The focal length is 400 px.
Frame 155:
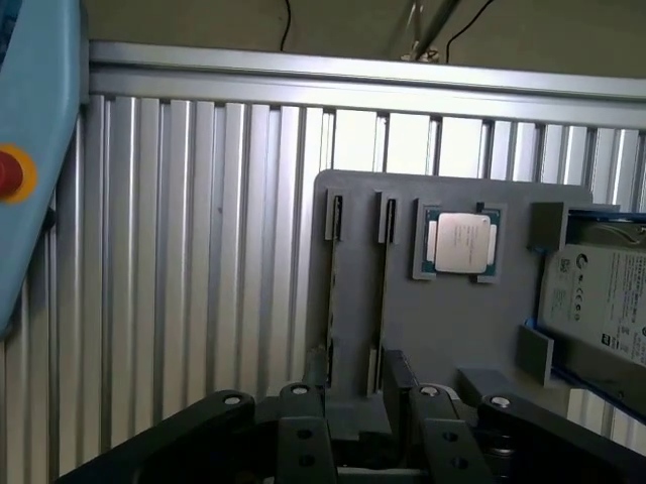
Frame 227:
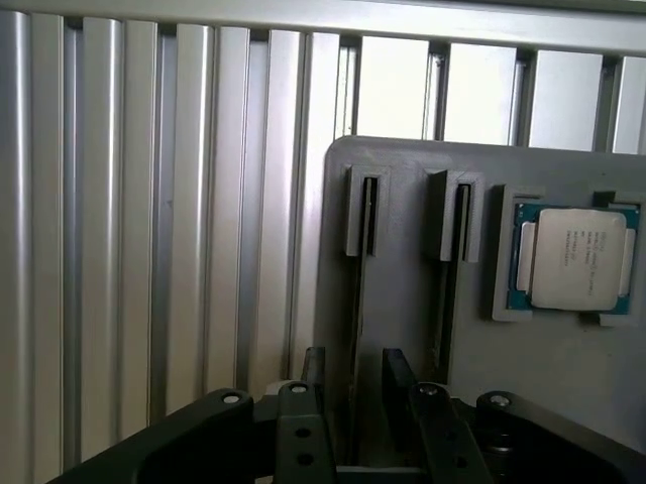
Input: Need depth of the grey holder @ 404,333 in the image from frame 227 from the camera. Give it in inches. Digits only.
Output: 7.0
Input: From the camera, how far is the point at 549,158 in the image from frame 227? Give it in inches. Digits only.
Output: 6.9
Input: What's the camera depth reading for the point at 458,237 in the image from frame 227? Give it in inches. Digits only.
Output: 5.8
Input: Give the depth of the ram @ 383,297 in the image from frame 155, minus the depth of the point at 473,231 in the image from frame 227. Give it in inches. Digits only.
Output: 5.3
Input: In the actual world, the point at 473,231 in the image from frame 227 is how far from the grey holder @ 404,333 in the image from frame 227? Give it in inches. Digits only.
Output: 2.2
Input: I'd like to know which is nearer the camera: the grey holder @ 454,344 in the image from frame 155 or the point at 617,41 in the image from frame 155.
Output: grey holder @ 454,344 in the image from frame 155
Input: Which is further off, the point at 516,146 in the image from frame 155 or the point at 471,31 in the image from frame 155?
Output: point at 471,31 in the image from frame 155
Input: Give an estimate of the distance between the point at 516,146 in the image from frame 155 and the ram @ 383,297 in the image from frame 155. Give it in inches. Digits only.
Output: 6.0
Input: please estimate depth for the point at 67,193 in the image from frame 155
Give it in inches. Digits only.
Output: 11.5
